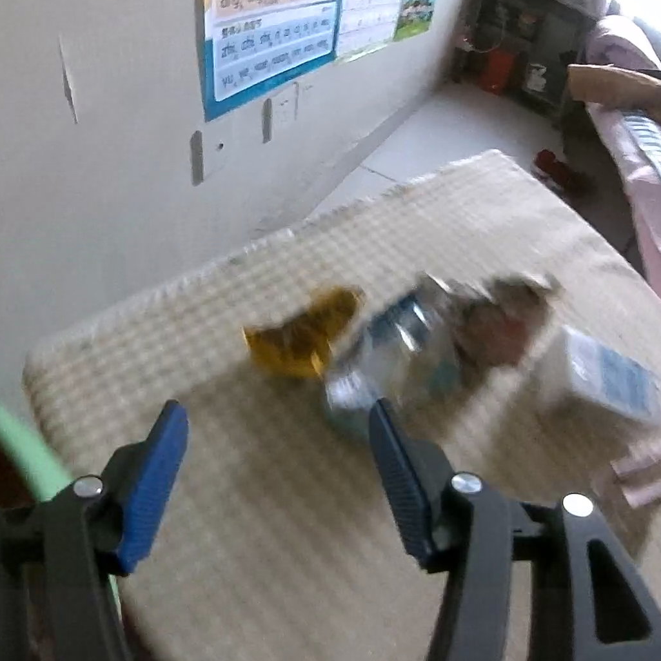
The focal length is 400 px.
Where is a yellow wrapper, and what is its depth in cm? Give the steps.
Location: (302, 335)
Edge pixels: (256, 364), (351, 322)
Size in the image = √((351 − 256)² + (364 − 322)²) = 104 px
Actual size ≈ 5.8 cm
Depth = focal length × actual size ÷ size in the image = 400 × 5.8 ÷ 104 = 22.3 cm
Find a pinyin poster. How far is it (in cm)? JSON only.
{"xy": [270, 0], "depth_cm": 46.3}
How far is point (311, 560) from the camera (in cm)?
16.8
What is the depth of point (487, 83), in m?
1.759
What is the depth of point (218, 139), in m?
0.559
